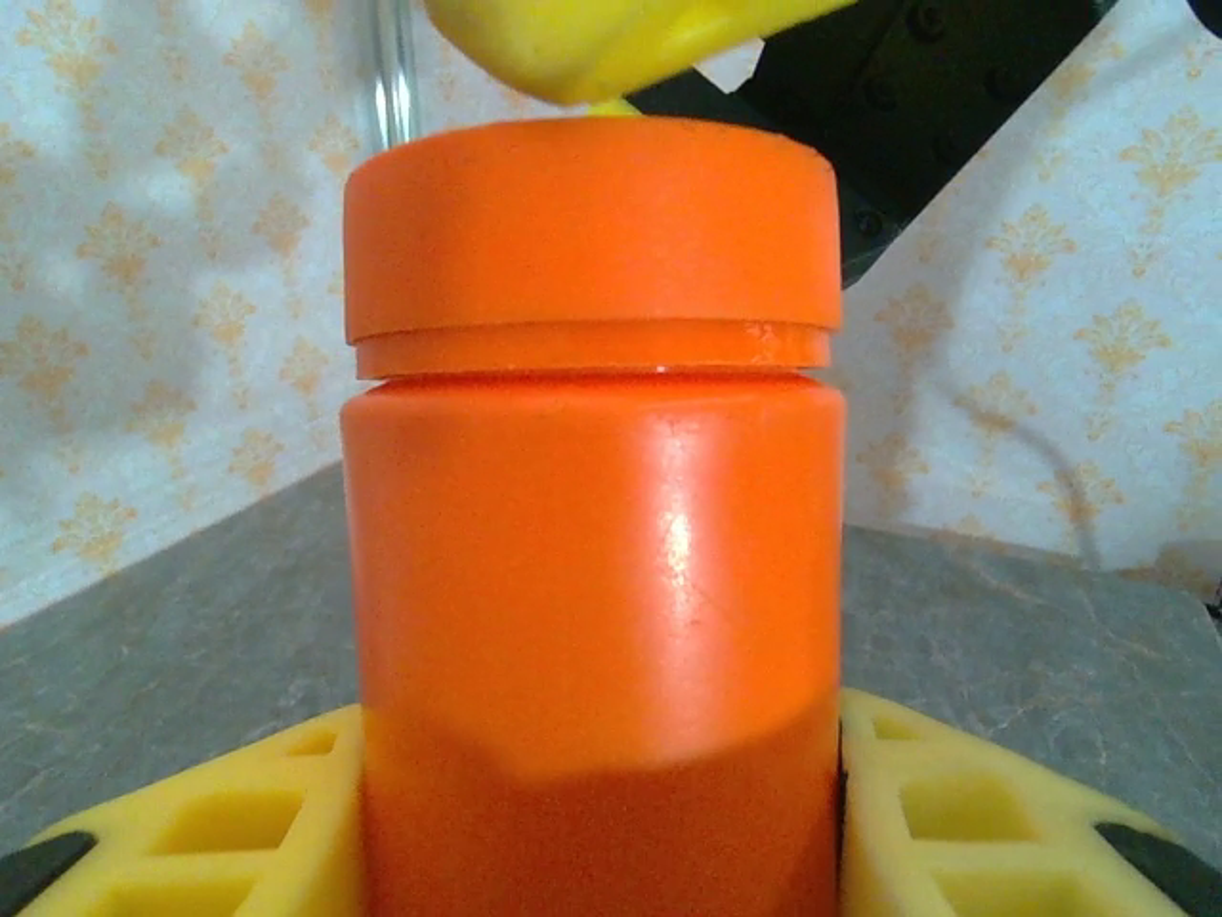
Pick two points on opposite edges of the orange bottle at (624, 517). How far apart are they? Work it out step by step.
Actual size: about 4.5 cm
Opposite edges: (350, 517), (839, 517)
Size in pixels = 839 - 350 = 489 px
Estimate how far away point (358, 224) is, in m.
0.066
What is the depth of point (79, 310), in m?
0.498
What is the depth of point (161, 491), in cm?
57.3
